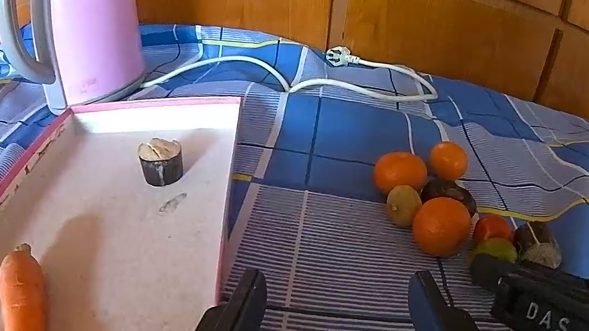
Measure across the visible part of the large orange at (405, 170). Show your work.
Real size: about 4.2 cm
Edges: (373, 174), (426, 169)
Size in pixels = sqrt((426 - 373)^2 + (174 - 169)^2) = 53 px
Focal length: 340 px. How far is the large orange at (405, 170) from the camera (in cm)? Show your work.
Distance from the camera = focal length * real size / size in pixels = 340 * 4.2 / 53 = 26.9 cm
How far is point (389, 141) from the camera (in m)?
0.332
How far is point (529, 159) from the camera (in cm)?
35.9
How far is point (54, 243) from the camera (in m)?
0.170
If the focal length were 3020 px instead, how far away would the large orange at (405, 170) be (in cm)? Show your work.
Distance from the camera = focal length * real size / size in pixels = 3020 * 4.2 / 53 = 239.3 cm
